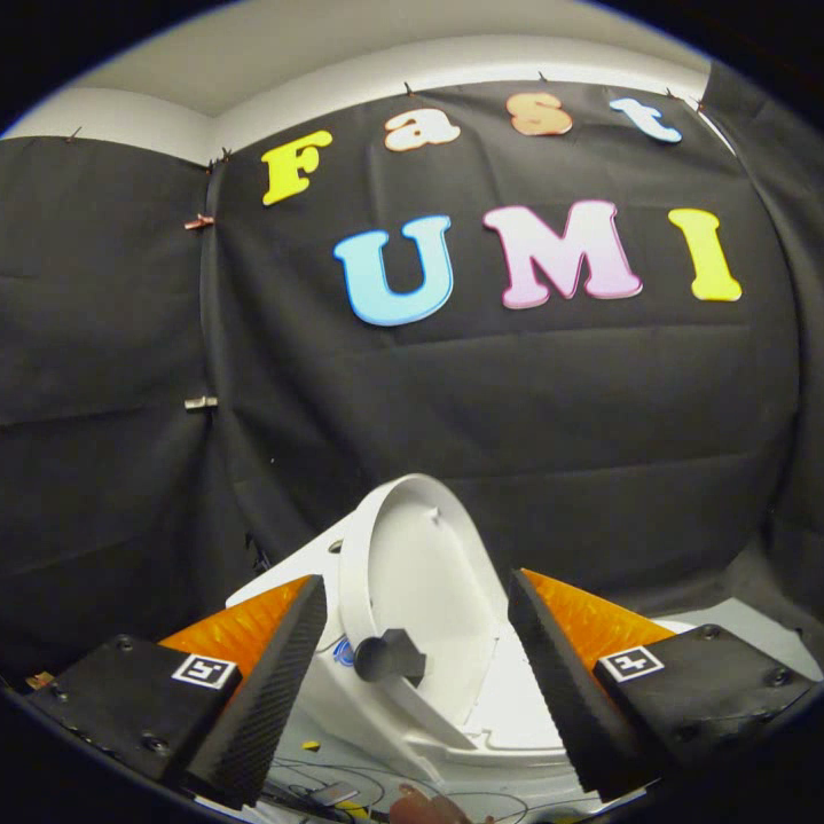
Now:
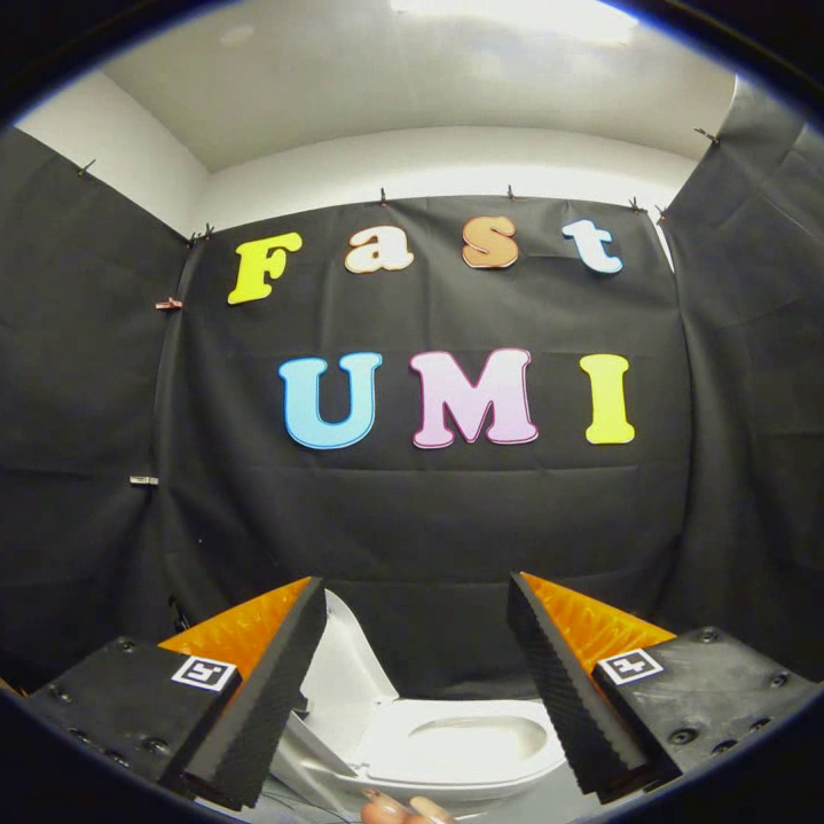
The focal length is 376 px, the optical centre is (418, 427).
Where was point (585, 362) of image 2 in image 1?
[674, 216]
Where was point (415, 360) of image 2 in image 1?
[488, 217]
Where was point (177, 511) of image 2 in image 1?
[242, 431]
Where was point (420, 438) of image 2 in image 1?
[510, 297]
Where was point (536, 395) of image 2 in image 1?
[631, 246]
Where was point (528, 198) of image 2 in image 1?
[563, 82]
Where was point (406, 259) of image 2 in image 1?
[452, 132]
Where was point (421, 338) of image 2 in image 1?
[489, 197]
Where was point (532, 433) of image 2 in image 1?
[635, 285]
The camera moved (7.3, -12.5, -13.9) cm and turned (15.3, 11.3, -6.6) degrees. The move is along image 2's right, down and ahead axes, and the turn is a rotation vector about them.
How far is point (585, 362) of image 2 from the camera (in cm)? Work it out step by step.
In image 1: (674, 216)
Lens distortion: too large to triangulate
Depth ~ 111.7 cm
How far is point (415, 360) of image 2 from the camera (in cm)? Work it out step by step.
In image 1: (488, 217)
Lens distortion: too large to triangulate
Depth ~ 113.1 cm
